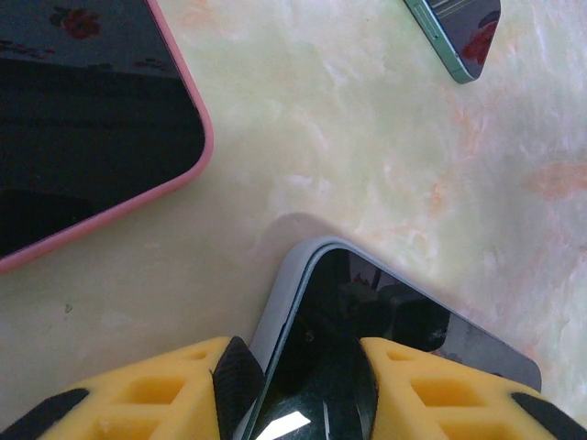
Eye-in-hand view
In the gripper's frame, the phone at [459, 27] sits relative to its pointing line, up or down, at seven centimetres up.
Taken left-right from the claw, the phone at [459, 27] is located eight centimetres right.
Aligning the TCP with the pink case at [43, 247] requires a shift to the left.
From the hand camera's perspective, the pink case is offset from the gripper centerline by four centimetres up.
